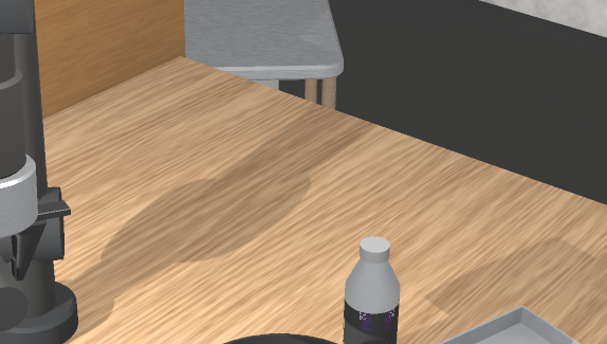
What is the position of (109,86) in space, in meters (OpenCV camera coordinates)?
(-0.301, -0.133, 1.898)

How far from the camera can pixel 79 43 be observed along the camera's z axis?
1.816 meters

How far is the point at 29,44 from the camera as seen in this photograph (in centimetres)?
122.2

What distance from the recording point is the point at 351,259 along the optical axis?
1.492m

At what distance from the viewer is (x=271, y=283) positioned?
1.445 m

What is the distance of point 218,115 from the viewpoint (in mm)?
1824

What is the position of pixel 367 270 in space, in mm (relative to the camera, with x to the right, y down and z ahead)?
(63, 98, 1226)

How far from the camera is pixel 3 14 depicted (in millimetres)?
863

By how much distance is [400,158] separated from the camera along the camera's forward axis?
172.0 centimetres

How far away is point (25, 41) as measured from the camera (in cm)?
121.7

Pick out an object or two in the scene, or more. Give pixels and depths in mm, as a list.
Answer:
- bottle (372,304): 1229 mm
